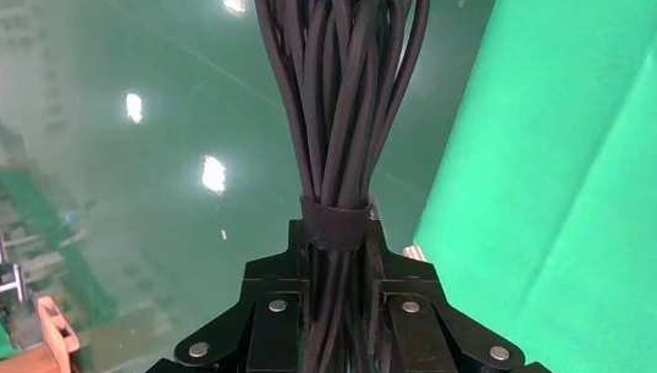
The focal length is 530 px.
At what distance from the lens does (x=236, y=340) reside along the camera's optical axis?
109 mm

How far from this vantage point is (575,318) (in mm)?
392

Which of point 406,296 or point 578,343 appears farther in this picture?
point 578,343

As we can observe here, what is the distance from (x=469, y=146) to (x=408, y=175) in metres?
0.082

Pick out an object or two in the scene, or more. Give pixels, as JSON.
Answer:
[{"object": "data cable", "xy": [342, 76]}]

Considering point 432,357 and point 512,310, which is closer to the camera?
point 432,357

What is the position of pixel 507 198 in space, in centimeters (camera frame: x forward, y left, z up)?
(41.6, -13.7, -1.0)

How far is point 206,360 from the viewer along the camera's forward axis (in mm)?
102

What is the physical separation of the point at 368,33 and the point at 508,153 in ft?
1.007

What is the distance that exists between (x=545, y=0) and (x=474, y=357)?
32.8 cm

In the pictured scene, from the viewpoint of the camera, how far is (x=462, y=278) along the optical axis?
0.462 metres

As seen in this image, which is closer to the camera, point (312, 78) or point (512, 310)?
point (312, 78)

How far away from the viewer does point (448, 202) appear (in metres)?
0.457

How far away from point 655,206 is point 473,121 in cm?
14.1

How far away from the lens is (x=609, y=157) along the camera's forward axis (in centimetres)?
35.6

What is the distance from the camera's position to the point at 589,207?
371 millimetres

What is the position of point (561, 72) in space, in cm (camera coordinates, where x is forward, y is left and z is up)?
(37.0, -15.6, 7.6)

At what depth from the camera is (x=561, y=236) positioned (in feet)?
1.279
